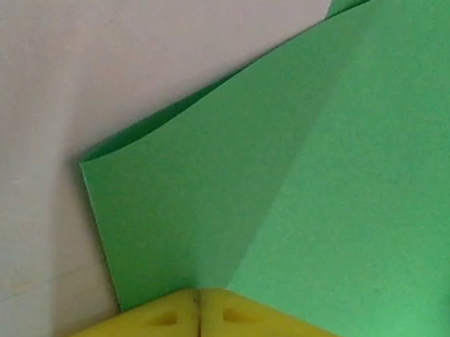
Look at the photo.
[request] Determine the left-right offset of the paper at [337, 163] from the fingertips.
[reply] 0.029 m right.
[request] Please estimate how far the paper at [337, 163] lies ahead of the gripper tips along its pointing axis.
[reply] 0.026 m.
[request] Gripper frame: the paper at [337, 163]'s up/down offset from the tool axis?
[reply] 0.017 m up.
